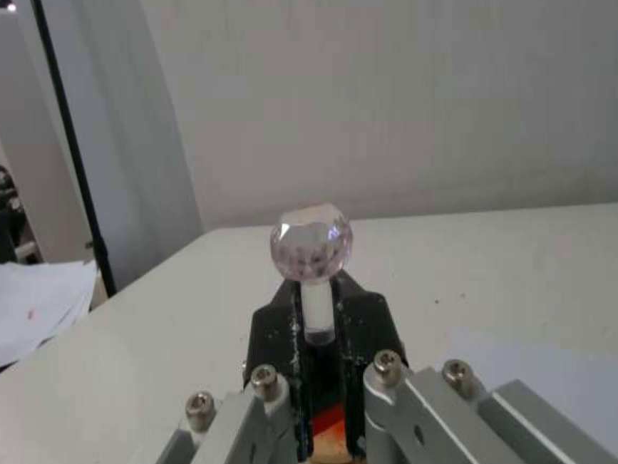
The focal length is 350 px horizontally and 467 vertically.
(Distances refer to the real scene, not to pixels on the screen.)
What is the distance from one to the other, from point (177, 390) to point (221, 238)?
32.5 centimetres

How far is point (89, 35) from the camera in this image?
2.316ft

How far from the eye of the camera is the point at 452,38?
361 millimetres

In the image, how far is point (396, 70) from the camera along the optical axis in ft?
1.301

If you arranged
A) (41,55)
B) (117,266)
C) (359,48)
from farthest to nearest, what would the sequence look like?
1. (117,266)
2. (41,55)
3. (359,48)

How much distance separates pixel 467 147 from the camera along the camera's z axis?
0.386 m

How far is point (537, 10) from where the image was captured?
0.325 m

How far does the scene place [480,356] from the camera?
0.224 metres

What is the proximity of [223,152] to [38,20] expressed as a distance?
42.4cm

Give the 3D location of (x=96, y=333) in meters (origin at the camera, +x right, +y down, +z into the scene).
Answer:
(-0.256, 0.091, 0.402)

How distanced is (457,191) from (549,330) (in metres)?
0.198

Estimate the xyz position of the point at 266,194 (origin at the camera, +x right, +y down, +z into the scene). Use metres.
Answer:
(-0.070, -0.044, 0.560)

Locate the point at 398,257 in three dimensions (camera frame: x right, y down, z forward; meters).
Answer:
(0.093, 0.020, 0.363)

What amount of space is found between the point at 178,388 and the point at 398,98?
0.324 meters

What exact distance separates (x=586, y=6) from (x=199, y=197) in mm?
580

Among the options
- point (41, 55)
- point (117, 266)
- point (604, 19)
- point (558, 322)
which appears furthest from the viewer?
point (117, 266)

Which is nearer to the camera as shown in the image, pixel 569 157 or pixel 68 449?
pixel 68 449

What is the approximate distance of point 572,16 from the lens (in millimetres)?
314

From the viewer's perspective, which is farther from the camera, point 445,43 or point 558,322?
point 445,43

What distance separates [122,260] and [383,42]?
0.799m

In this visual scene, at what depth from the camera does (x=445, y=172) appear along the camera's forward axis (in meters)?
0.405

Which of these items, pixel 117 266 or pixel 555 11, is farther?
pixel 117 266

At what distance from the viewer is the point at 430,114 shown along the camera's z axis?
39.3cm
